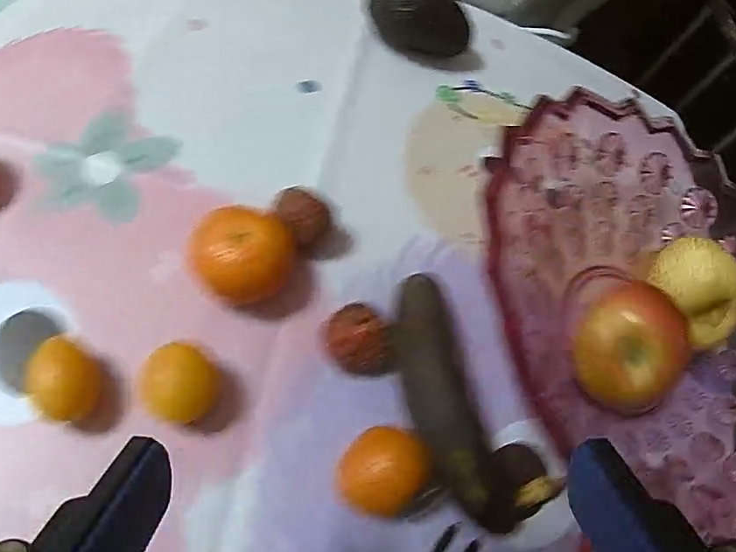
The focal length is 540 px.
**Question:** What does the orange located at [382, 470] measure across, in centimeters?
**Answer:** ~3.4 centimeters.

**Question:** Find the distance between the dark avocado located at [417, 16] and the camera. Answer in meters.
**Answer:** ~0.323 meters.

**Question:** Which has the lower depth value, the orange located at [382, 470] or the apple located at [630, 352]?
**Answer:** The orange.

